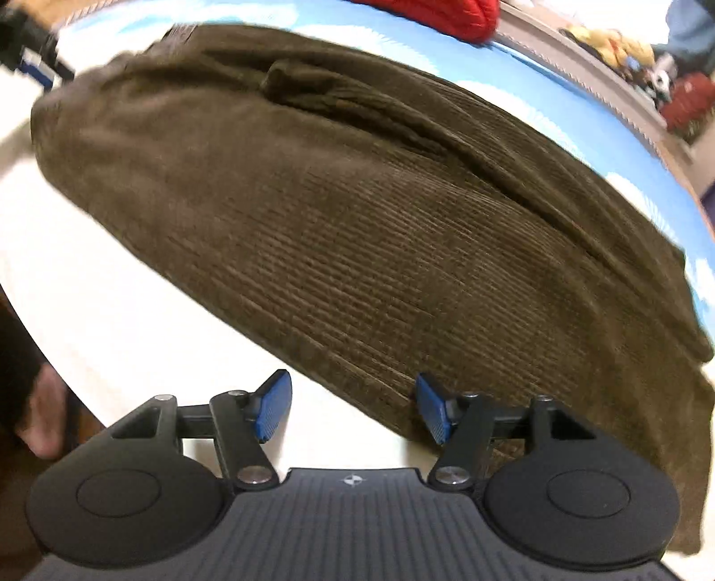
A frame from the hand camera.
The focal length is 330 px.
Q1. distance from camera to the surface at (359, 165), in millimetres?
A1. 244 millimetres

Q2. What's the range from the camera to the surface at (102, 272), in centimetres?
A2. 15.9 centimetres

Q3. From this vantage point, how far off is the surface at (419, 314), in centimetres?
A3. 18.7 centimetres

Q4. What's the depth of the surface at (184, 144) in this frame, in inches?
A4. 8.8 inches

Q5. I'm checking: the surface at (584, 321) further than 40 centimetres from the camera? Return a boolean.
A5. false

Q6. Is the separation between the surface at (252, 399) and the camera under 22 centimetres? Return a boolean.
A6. true

